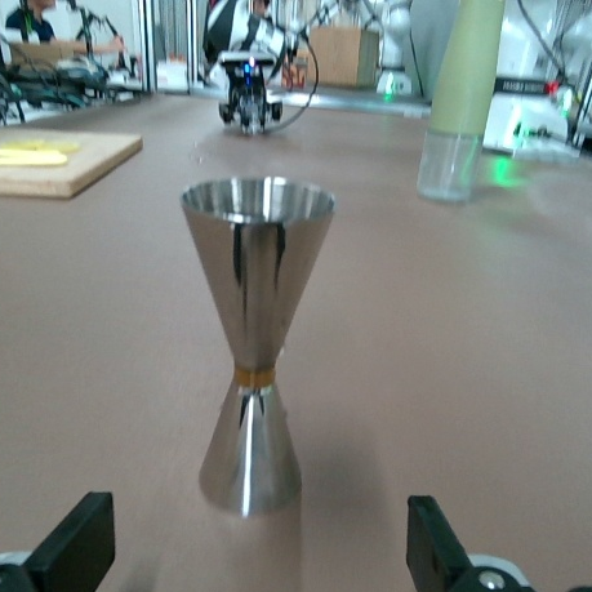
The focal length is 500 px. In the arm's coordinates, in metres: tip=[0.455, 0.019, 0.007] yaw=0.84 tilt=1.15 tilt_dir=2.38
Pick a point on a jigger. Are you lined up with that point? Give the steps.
Jigger: at (253, 374)
Going straight down, the gripper lands at: (262, 541)
Offset right in the image ≈ -0.006 m
Offset up in the image ≈ 0.027 m
Image right, in the arm's axes = (cos(yaw), sin(yaw)) = (cos(0.84), sin(0.84)) = (0.667, 0.745)
Image up, in the arm's axes = (-sin(yaw), cos(yaw)) = (-0.745, 0.667)
Move = offset right · image right + offset up · image up = -0.006 · (0.667, 0.745) + 0.027 · (-0.745, 0.667) = (-0.024, 0.014) m
New position = tip + move = (0.455, 0.019) + (-0.024, 0.014) = (0.431, 0.033) m
Distance to move = √((-0.024)² + 0.014²) = 0.028 m
Lined up (within 0.02 m)? 0.028 ≥ 0.02, so no
